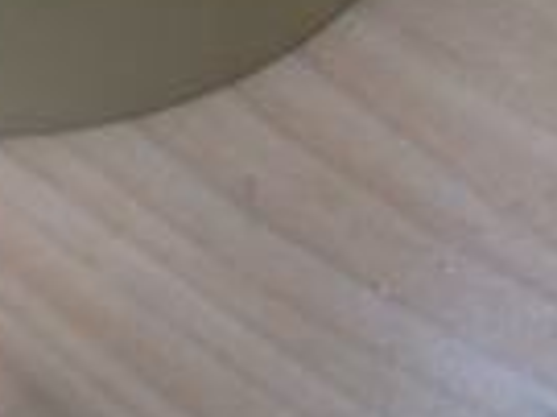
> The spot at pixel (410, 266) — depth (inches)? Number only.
4.7
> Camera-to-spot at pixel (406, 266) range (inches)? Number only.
4.7
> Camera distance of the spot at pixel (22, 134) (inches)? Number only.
5.3
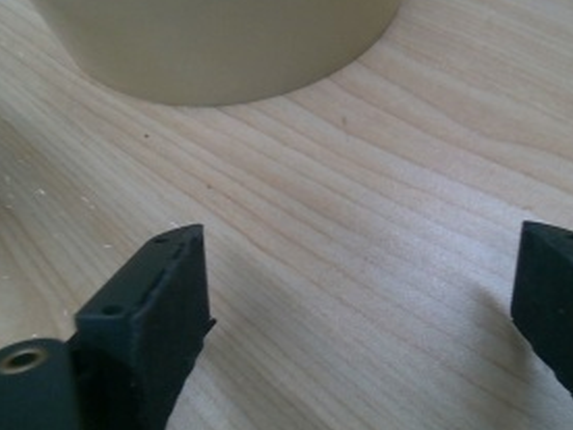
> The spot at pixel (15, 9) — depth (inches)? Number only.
7.2
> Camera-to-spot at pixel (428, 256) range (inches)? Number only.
4.4
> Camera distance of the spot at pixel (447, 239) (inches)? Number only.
4.5
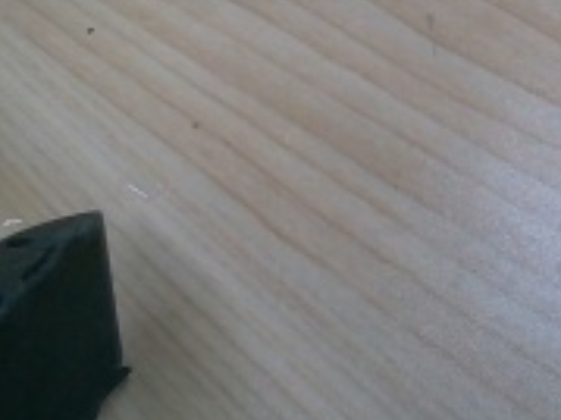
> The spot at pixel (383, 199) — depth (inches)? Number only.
4.1
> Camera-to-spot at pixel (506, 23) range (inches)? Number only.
4.6
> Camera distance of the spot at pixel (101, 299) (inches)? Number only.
3.2
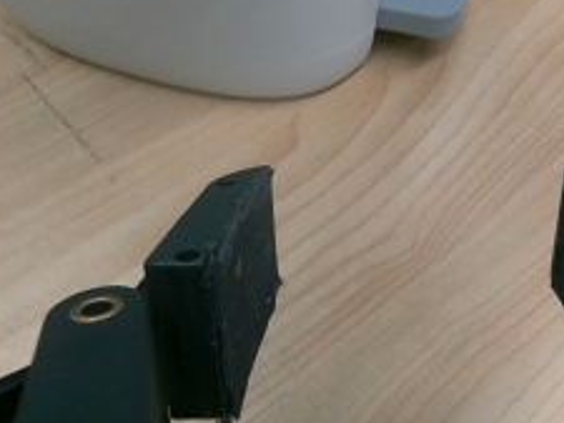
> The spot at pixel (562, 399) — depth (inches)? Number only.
6.1
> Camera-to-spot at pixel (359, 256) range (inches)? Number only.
7.5
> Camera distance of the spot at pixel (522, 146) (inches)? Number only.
8.4
